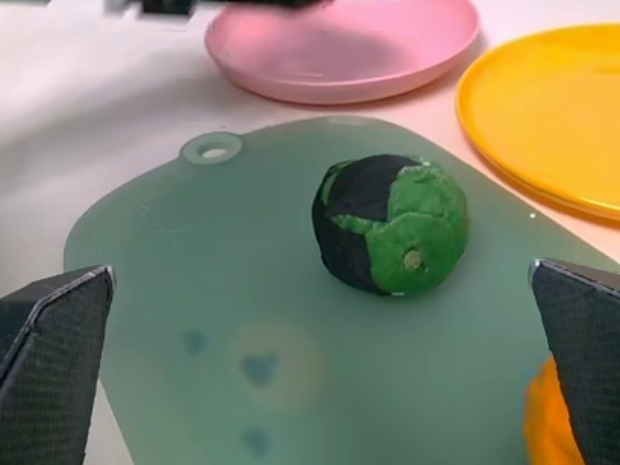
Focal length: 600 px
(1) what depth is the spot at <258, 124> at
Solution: About 37.6 centimeters
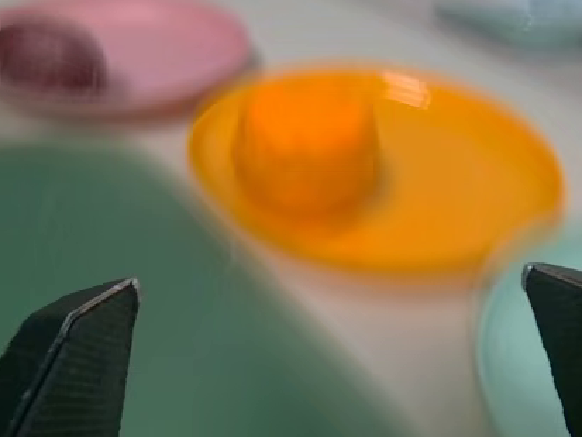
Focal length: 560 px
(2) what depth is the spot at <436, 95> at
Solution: About 36.8 centimeters
